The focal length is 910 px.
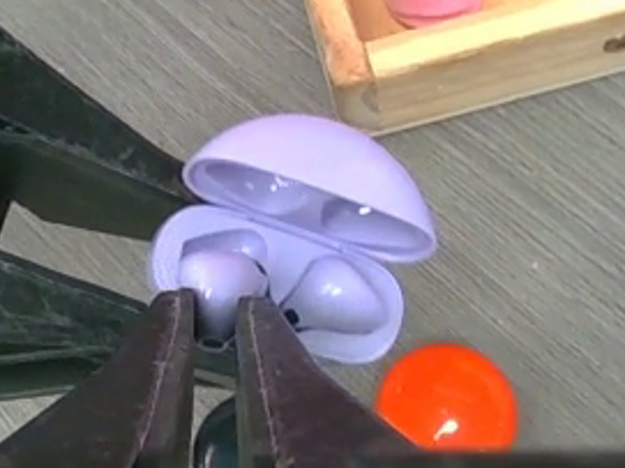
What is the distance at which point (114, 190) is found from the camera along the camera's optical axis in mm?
175

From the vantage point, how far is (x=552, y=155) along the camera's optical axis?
36.6cm

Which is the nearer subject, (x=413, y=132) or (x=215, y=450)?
(x=215, y=450)

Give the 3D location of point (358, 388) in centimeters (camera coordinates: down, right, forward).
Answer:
(5.8, 1.7, 34.9)

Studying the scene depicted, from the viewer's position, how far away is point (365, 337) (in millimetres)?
169

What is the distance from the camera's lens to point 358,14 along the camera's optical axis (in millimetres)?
385

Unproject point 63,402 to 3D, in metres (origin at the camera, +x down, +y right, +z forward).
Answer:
(0.018, -0.027, 0.096)

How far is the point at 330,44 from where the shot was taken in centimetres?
33.2

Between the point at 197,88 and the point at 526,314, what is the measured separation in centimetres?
16.7

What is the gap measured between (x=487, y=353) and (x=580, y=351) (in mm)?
33

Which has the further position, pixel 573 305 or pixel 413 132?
pixel 413 132

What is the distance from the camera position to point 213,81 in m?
0.395

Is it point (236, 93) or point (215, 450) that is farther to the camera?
point (236, 93)

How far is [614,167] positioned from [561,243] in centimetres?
3.7

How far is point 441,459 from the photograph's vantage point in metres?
0.035

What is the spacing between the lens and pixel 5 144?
0.165 meters

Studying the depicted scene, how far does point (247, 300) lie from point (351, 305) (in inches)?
1.15

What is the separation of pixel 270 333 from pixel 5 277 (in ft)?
0.194

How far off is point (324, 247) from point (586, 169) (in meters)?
0.222

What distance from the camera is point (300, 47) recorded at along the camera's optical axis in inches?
15.53

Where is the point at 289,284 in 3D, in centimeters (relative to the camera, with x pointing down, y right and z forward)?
(0.9, -0.4, 16.6)
